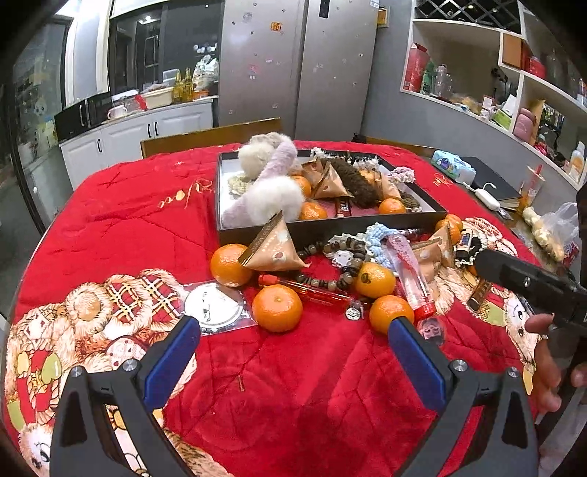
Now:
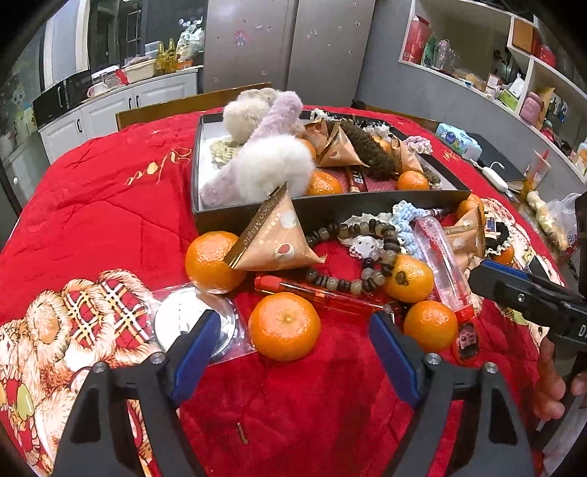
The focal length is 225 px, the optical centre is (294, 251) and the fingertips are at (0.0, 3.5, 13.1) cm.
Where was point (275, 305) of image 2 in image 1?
[271, 291]
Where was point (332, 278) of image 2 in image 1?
[315, 279]
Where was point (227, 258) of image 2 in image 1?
[240, 259]
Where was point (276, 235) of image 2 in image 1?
[273, 246]
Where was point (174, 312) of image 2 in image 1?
[199, 298]
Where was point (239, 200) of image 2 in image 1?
[250, 223]
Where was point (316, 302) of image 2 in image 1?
[301, 294]
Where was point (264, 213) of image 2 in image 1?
[266, 231]
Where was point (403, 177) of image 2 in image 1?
[383, 204]
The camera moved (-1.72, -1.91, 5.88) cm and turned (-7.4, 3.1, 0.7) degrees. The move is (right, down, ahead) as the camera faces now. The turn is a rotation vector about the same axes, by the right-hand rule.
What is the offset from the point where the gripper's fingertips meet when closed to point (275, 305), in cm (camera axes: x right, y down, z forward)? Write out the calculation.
Same point in image 1: (271, 291)
Lens distortion: small
Without the rotation = (271, 291) rotated by (7.4, -3.1, -0.7) degrees = (259, 262)
Disparity in y = 262 - 305 = -43 px
Pixels from centre = 262 - 251 = 11 px
Depth = (focal length * move down - pixels from centre * move ahead) / disparity = (225 * (-1.91) - 11 * 5.88) / (-43) = (-429.75 - 64.68) / (-43) = -494.43 / (-43) = 11.5 cm
Right of the camera = (x - centre x) * depth / focal length = (275 - 294) * 11.5 / 225 = -1.0 cm
Down from the camera = (y - centre y) * depth / focal length = (305 - 251) * 11.5 / 225 = 2.8 cm
Offset = (right, down, depth) - fingertips = (-1.0, 2.8, 11.5) - (0.0, 3.5, 13.1) = (-1.0, -0.7, -1.6) cm
Would the fingertips close on that exact spot? maybe
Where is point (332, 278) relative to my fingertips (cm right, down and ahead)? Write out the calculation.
Same point in image 1: (315, 279)
Lens distortion: small
Without the rotation = (315, 279) rotated by (7.4, -3.1, -0.7) degrees = (303, 250)
Disparity in x = 303 - 332 = -29 px
Pixels from centre = 303 - 294 = 9 px
Depth = (focal length * move right - pixels from centre * move ahead) / disparity = (225 * (-1.72) - 9 * 5.88) / (-29) = (-387 - 52.92) / (-29) = -439.92 / (-29) = 15.2 cm
Right of the camera = (x - centre x) * depth / focal length = (332 - 294) * 15.2 / 225 = 2.6 cm
Down from the camera = (y - centre y) * depth / focal length = (278 - 251) * 15.2 / 225 = 1.8 cm
Offset = (right, down, depth) - fingertips = (2.6, 1.8, 15.2) - (0.0, 3.5, 13.1) = (2.6, -1.7, 2.1) cm
Would the fingertips close on that exact spot? no
